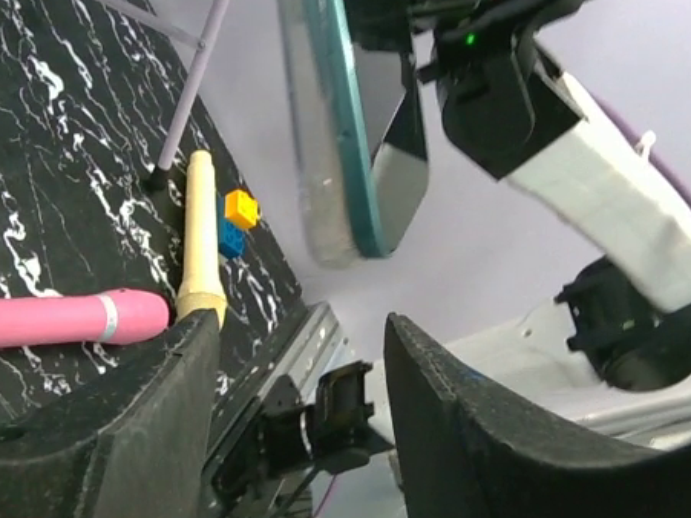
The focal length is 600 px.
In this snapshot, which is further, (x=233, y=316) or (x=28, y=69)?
(x=233, y=316)

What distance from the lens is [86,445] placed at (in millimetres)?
66

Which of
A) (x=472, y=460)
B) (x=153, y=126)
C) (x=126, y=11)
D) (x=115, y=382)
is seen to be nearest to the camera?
(x=472, y=460)

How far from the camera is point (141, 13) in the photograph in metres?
0.550

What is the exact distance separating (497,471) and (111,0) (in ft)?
1.989

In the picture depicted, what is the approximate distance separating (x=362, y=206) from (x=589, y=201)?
0.268 metres

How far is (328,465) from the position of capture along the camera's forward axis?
0.568 metres

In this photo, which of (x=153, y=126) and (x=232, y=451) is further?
(x=153, y=126)

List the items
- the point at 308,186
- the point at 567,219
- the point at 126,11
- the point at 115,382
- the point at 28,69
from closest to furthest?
the point at 115,382
the point at 308,186
the point at 567,219
the point at 28,69
the point at 126,11

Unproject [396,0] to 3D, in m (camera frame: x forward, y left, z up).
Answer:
(0.187, -0.016, 0.081)

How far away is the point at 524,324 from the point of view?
51.1 centimetres

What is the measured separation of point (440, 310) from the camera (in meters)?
0.858

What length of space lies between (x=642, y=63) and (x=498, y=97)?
0.467m

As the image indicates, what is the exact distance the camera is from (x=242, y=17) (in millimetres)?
763

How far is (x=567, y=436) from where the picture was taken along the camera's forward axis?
7.6 centimetres

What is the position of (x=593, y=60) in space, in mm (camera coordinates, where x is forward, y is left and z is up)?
(674, -273, 219)

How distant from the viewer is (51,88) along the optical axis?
533 mm

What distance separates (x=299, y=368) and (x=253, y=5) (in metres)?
0.467

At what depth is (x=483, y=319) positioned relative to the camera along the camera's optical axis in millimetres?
851

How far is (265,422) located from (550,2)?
480mm

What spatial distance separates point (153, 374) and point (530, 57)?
10.20 inches

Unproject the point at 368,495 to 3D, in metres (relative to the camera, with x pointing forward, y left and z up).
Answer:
(0.799, -0.030, -0.313)

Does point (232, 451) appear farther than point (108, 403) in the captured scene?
Yes
